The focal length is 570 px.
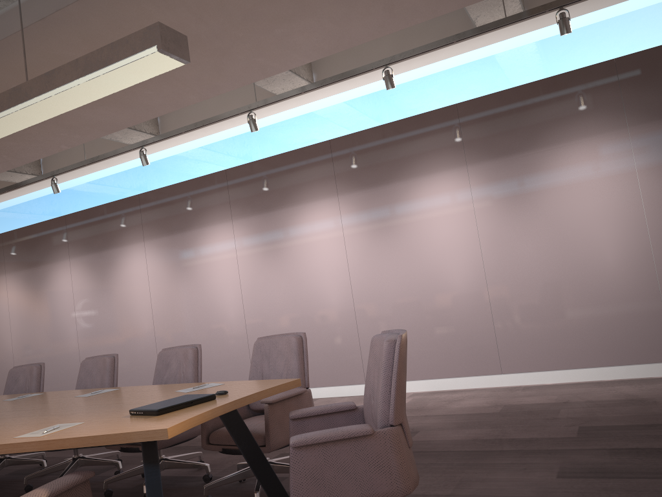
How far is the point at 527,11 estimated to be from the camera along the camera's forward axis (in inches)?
183

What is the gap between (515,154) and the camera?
5922mm

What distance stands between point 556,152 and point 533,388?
2.35 meters

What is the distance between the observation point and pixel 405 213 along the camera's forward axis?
6.44 m

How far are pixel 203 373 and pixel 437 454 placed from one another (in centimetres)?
450

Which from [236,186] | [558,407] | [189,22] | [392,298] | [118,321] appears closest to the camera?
[189,22]

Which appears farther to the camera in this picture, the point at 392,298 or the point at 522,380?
the point at 392,298

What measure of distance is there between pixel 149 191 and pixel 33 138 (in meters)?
2.63

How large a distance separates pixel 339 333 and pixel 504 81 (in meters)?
3.40

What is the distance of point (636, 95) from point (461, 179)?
1810mm

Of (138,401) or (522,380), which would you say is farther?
(522,380)

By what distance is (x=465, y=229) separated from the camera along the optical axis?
614 centimetres

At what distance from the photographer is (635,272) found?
5415 millimetres

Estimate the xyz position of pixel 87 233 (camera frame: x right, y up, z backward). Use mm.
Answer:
(-3693, 221, -8699)

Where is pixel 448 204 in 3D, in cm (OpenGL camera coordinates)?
(127, 47, -623)

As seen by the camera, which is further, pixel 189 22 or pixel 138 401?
pixel 189 22

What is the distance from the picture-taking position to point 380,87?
6963 mm

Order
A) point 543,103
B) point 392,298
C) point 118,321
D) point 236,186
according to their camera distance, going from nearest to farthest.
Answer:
point 543,103 < point 392,298 < point 236,186 < point 118,321

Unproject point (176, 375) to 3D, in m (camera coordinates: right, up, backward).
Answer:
(-1.18, -0.96, -4.36)

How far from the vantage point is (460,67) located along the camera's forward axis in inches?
257

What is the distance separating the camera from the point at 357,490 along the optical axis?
7.33ft

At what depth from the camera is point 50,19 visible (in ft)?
11.6

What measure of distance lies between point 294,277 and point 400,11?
3737 millimetres
